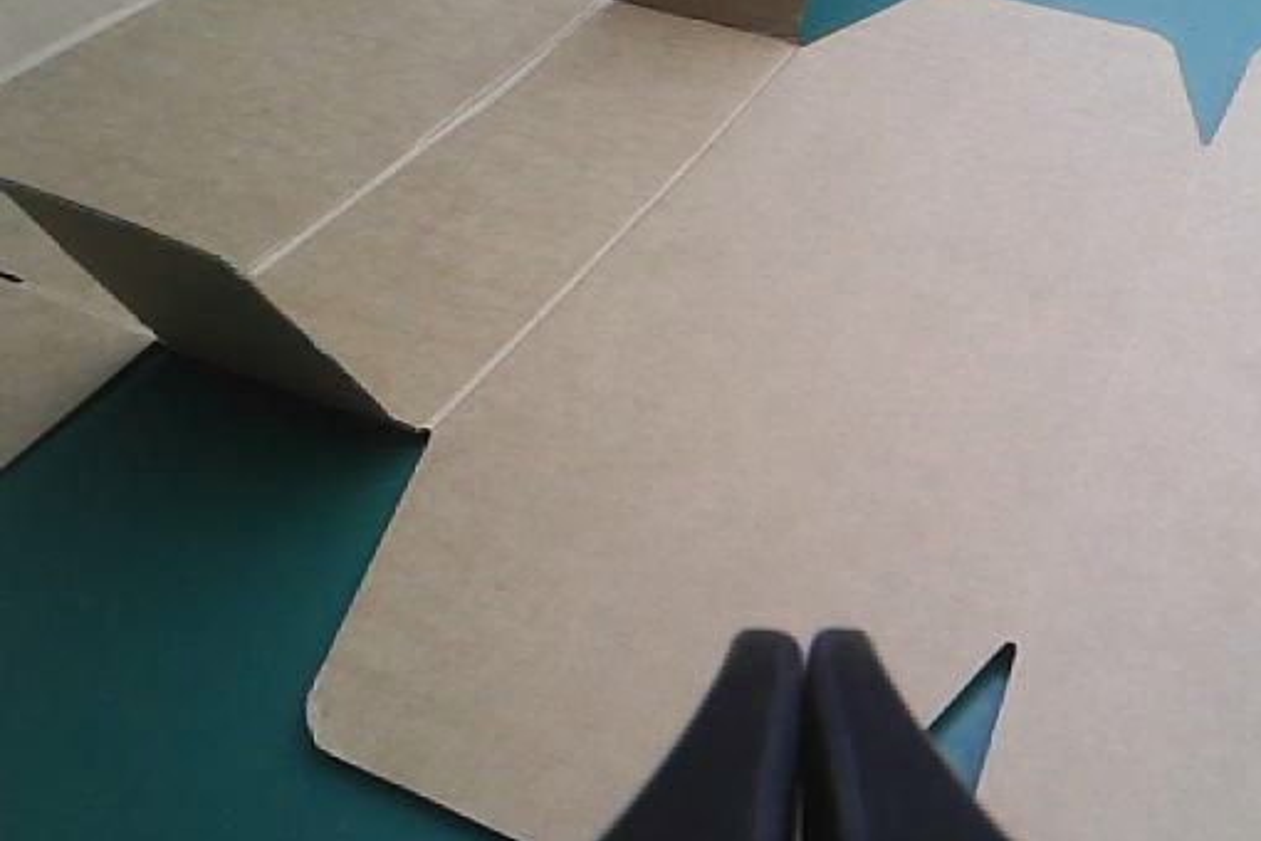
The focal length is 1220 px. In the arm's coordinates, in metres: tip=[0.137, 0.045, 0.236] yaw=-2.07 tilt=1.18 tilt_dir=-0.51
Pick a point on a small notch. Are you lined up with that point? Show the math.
Small notch: pixel (987, 683)
Where the gripper would land if it went straight down: below the image
Error right in the image ≈ 0.057 m
Error up in the image ≈ 0.111 m
Image right, in the arm's axes = (cos(yaw), sin(yaw)) = (cos(-2.07), sin(-2.07)) = (-0.479, -0.878)
Image up, in the arm's axes = (-sin(yaw), cos(yaw)) = (0.878, -0.479)
Move = error right × image right + error up × image up = 0.057 × (-0.479, -0.878) + 0.111 × (0.878, -0.479) = (0.070, -0.103) m
Target = tip + move = (0.137, 0.045) + (0.070, -0.103) = (0.207, -0.058) m
Length of the move = √(0.070² + (-0.103)²) = 0.125 m
Lined up (within 0.02 m)? 0.125 ≥ 0.02, so no
